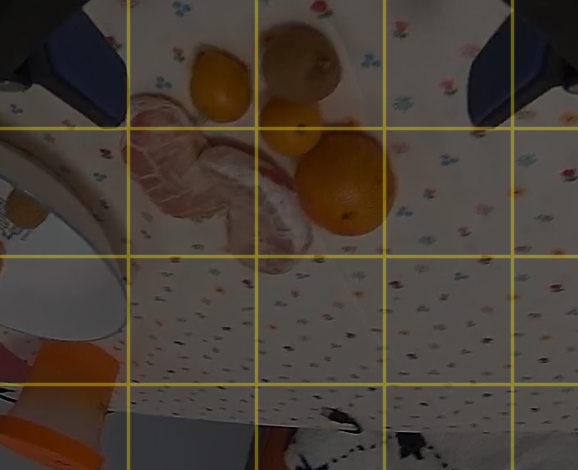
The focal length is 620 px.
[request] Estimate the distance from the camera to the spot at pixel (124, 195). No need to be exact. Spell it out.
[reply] Thirty-three centimetres.
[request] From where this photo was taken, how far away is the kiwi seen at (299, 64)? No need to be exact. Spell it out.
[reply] Twenty-one centimetres.
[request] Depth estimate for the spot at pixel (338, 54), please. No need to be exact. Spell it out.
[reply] Twenty-two centimetres.
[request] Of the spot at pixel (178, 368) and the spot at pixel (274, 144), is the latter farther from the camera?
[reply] Nope.
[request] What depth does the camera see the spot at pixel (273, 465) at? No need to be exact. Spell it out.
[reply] Eighty-seven centimetres.
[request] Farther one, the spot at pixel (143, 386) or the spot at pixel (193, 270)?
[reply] The spot at pixel (143, 386).
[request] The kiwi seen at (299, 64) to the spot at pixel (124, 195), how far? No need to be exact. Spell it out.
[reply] Sixteen centimetres.
